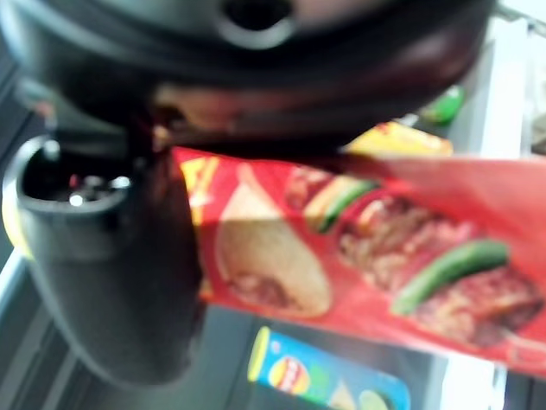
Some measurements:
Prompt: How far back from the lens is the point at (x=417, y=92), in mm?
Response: 55 millimeters

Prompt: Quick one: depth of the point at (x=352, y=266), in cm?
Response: 8.0 centimeters

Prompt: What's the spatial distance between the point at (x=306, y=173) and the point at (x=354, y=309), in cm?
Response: 4.5 centimeters

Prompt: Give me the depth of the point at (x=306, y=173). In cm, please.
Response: 8.3 centimeters

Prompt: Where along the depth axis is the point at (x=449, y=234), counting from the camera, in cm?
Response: 7.3 centimeters

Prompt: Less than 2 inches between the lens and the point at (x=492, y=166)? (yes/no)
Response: no

